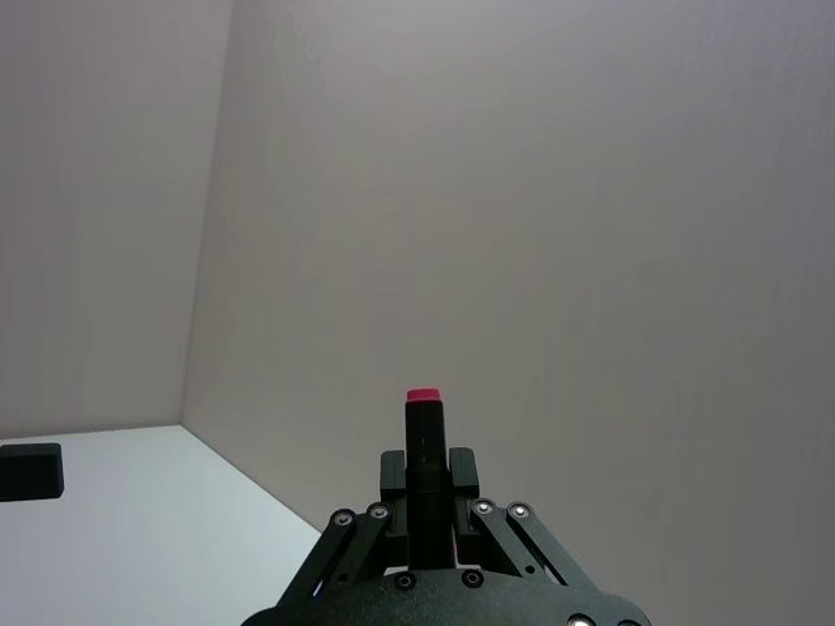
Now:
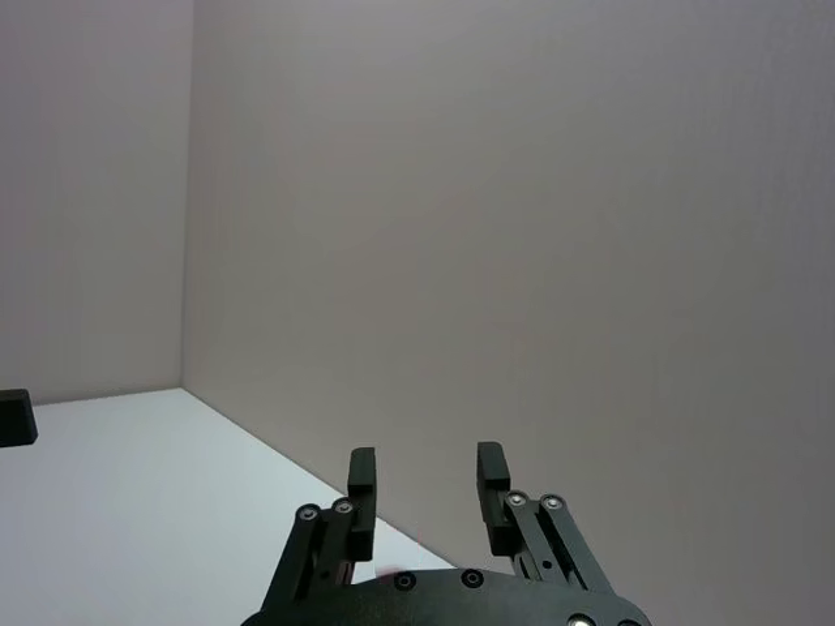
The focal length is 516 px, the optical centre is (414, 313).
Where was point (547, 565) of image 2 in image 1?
on the gripper
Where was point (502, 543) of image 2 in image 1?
on the gripper
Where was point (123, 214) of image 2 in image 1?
[136, 250]
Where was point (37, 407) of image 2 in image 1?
[35, 438]
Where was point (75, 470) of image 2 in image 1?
[70, 506]
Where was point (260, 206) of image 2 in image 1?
[271, 250]
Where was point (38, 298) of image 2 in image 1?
[47, 329]
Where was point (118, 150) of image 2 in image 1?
[137, 189]
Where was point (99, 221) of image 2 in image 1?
[113, 256]
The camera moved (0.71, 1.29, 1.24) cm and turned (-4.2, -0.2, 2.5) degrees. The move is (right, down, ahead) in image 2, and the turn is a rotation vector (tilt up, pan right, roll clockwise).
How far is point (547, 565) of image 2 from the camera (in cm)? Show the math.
Match in image 1: it moves with the camera, so can't triangulate
Depth by eye ≈ 12.3 cm
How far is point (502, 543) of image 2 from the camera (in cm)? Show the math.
Match in image 1: it moves with the camera, so can't triangulate
Depth by eye ≈ 13.9 cm
